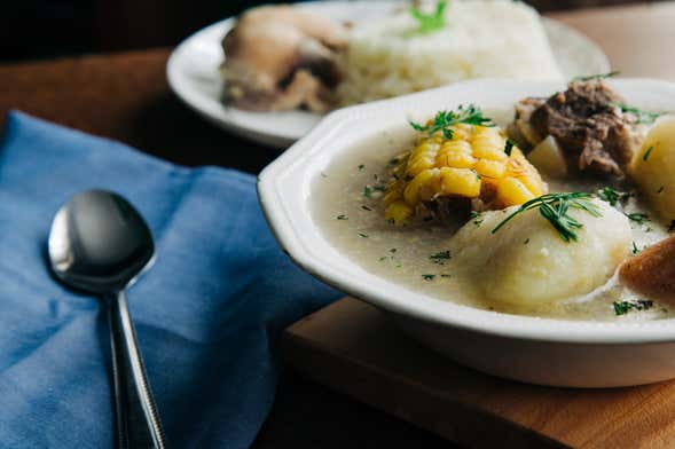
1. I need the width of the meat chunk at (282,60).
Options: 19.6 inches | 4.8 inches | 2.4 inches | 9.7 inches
2.4 inches
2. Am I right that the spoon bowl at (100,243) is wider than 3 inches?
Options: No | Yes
No
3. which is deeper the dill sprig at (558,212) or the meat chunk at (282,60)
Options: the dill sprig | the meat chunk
the meat chunk
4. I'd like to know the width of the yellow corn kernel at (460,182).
0.4 inches
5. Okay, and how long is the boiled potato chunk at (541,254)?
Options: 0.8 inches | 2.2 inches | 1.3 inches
2.2 inches
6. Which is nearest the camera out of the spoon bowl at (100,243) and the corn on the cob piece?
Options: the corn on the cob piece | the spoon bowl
the corn on the cob piece
